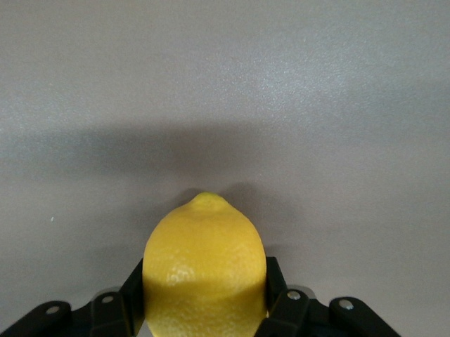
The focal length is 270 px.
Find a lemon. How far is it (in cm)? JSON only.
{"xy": [204, 269], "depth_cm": 11.6}
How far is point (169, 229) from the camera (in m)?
0.130
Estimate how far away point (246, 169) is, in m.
0.164
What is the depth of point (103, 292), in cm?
11.9
